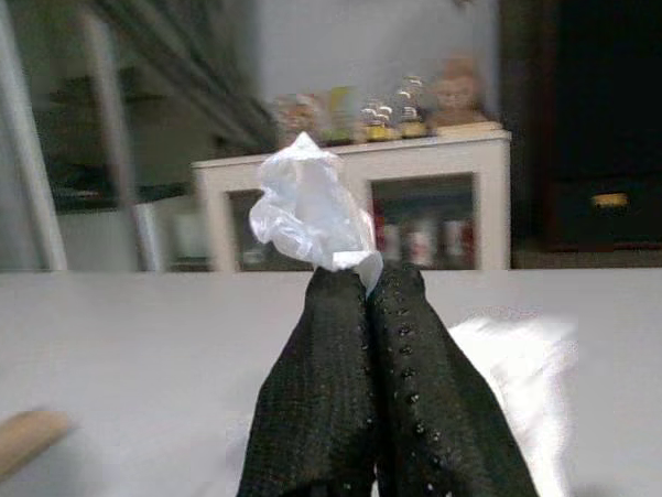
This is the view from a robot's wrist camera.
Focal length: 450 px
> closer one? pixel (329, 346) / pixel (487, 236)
Pixel (329, 346)
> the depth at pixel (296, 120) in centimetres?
About 122.9 centimeters
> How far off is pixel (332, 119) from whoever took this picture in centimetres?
About 123.7 centimeters
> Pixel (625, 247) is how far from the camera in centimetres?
About 91.2 centimeters
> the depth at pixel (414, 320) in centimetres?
About 7.2 centimeters
